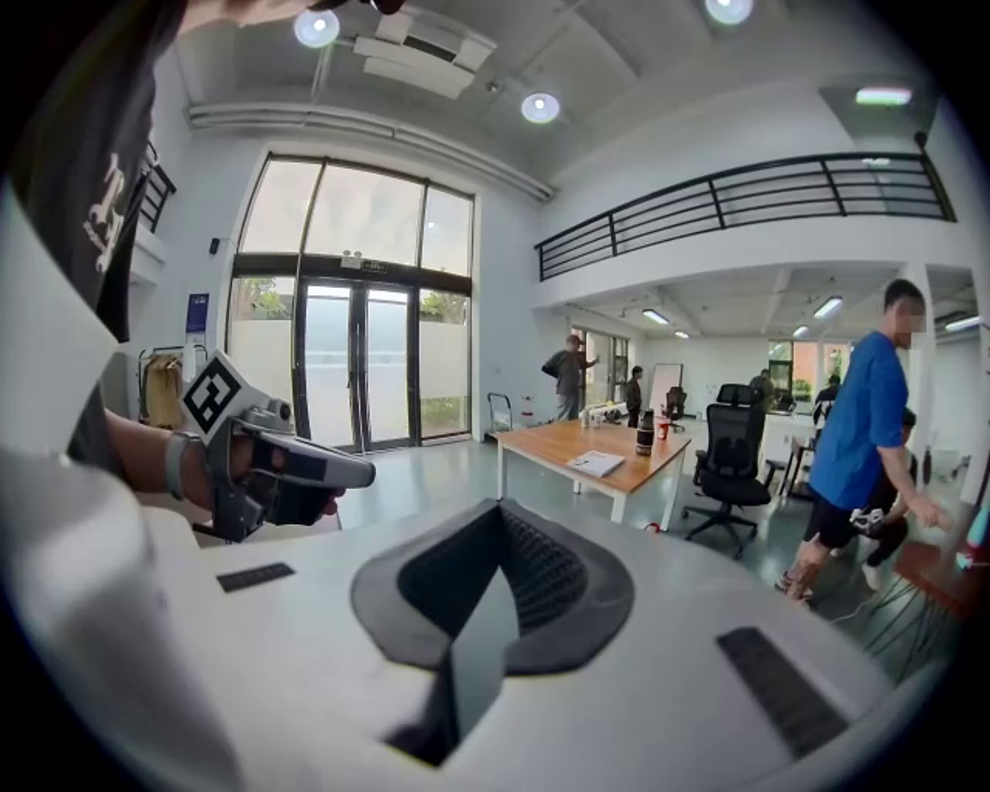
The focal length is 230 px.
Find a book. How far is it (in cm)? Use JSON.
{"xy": [596, 463], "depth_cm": 105.2}
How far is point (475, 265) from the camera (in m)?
3.68
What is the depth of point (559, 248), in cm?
384.4
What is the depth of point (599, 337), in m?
6.27
